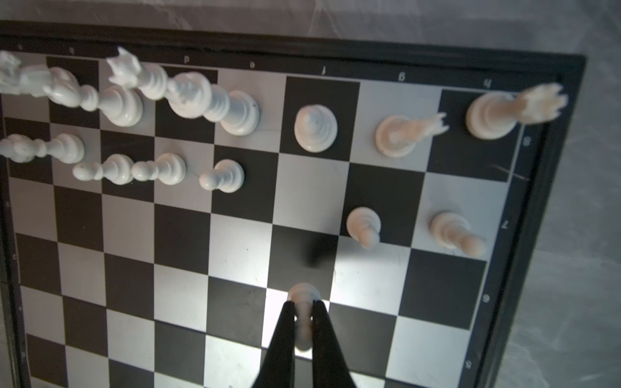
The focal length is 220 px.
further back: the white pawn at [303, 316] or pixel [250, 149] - Pixel [250, 149]
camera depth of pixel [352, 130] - 4 inches
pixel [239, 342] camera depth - 5 inches
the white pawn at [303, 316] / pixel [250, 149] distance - 3 inches
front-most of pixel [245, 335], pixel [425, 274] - Pixel [425, 274]
